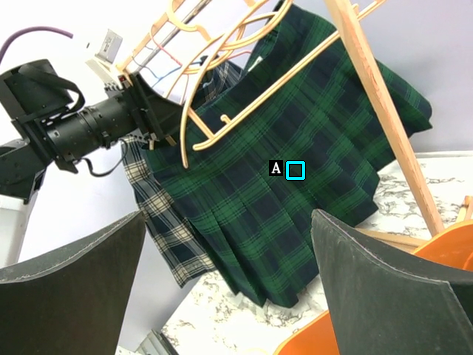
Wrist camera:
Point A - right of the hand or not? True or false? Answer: true
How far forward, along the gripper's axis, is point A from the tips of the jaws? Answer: 11.4 inches
